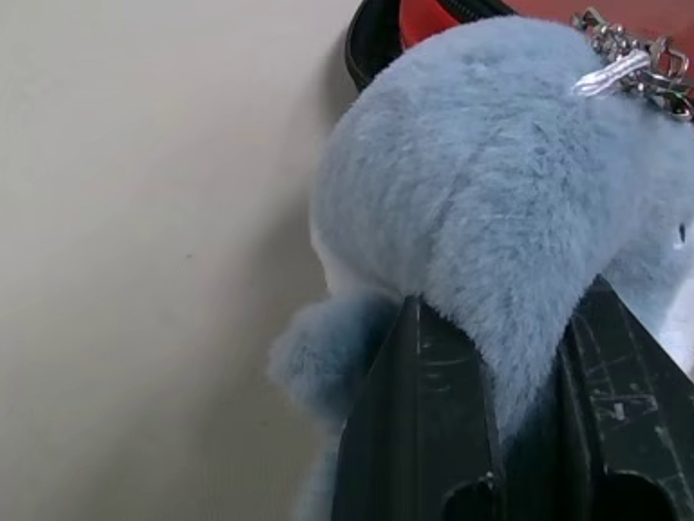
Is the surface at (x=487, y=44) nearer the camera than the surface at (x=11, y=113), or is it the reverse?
Going with the surface at (x=487, y=44).
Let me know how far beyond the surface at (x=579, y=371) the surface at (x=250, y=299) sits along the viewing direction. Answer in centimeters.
It's 9.3 centimeters farther away.
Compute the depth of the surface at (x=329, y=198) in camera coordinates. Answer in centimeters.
I'd say 9.4 centimeters.
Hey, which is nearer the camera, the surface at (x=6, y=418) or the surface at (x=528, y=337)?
The nearer one is the surface at (x=528, y=337).
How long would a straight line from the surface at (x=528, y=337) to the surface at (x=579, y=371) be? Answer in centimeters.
I'd say 0.6 centimeters.
